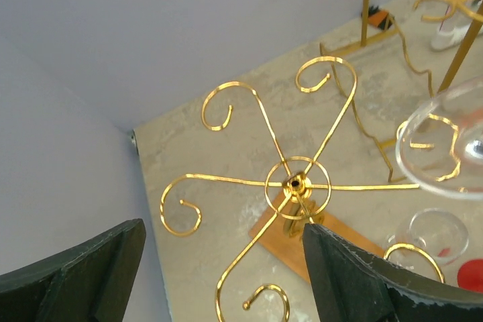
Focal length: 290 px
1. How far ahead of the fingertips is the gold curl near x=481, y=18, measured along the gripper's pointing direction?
20.5 cm.
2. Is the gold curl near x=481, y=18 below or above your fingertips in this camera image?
Above.
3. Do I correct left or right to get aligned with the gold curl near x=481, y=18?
Right.
